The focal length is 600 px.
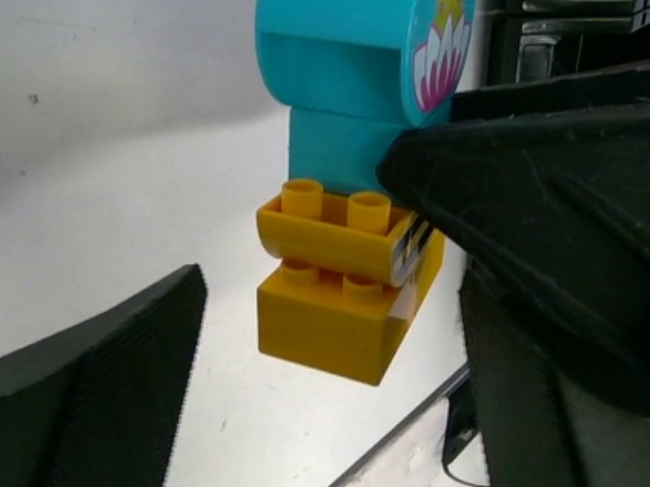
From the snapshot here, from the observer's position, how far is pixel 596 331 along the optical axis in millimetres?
116

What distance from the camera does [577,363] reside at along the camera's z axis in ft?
0.29

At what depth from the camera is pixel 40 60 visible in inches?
6.76

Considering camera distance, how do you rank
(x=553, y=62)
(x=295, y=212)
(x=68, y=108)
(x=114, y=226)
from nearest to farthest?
1. (x=295, y=212)
2. (x=68, y=108)
3. (x=114, y=226)
4. (x=553, y=62)

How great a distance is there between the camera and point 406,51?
0.10 metres

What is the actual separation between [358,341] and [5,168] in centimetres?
11.6

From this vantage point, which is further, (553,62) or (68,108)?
(553,62)

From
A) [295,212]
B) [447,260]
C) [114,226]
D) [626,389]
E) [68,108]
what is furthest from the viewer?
[447,260]

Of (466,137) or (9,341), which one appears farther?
(9,341)

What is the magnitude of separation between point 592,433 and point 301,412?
0.28 m

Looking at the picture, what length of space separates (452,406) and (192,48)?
379 millimetres

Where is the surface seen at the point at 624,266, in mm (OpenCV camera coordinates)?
(57, 4, 111)

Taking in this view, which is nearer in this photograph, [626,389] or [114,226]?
[626,389]

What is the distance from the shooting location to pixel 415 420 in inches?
17.82

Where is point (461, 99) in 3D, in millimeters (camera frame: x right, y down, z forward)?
(34, -36, 147)

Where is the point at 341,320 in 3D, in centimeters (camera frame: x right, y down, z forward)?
(0.4, 1.7, 13.4)

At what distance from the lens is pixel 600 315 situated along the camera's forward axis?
0.12 meters

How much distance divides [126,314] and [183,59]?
0.12 metres

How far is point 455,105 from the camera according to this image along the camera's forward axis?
0.15m

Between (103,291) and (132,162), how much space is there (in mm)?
47

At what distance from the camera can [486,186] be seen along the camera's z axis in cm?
11.5

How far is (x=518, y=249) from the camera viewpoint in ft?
0.39

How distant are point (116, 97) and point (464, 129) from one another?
125mm
